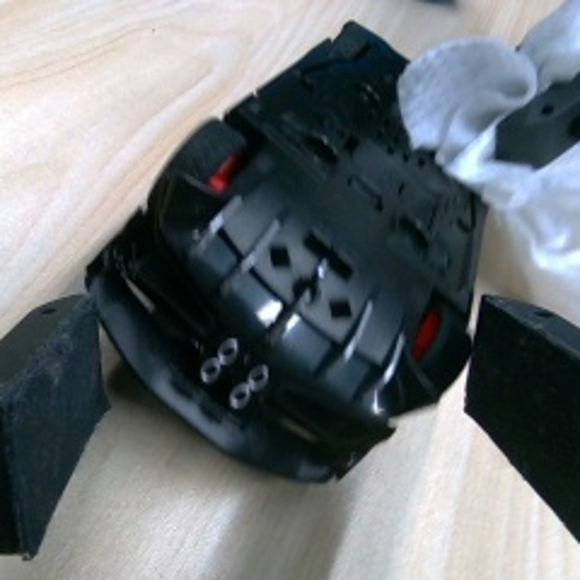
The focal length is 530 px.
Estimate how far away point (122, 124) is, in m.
0.153
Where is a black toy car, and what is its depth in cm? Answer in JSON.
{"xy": [279, 283], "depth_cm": 8.3}
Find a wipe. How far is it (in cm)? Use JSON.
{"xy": [576, 252], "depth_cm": 14.3}
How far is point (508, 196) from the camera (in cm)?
13.7
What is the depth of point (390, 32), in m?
0.240
